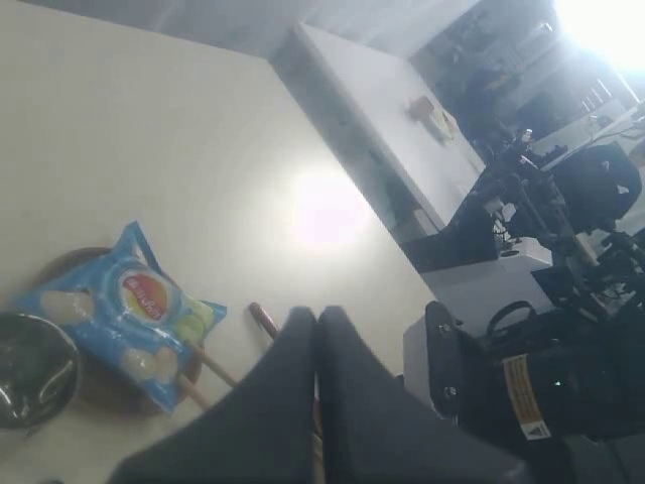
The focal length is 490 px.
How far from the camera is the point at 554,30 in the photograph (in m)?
2.97

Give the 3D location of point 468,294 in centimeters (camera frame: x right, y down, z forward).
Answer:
(60.3, 30.8, 204.9)

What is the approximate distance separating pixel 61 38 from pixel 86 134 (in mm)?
158

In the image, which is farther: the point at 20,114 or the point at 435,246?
the point at 435,246

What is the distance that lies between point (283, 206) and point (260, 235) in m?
0.11

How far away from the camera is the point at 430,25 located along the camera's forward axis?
95.86 inches

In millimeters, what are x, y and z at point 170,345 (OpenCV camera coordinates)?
(-116, 96, 383)

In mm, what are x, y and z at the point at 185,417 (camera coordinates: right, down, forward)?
(-113, 165, 417)

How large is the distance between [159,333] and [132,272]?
55 mm

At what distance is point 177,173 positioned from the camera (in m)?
0.61

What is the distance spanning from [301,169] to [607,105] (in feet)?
9.60

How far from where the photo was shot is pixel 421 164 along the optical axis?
158.3 cm

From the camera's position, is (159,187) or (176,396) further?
(159,187)

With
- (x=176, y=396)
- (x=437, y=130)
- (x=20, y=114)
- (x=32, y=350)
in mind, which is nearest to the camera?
(x=32, y=350)

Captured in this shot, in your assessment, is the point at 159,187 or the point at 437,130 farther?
the point at 437,130

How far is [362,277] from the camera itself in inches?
31.90

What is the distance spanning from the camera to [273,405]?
72 millimetres

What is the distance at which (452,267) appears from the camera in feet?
6.81

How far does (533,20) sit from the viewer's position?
9.728 feet

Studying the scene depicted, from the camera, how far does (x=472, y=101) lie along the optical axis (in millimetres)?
3271

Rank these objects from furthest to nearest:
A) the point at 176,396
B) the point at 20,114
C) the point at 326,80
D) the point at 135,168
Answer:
the point at 326,80 → the point at 135,168 → the point at 20,114 → the point at 176,396

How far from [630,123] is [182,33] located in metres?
1.68

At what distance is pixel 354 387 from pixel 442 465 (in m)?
0.03
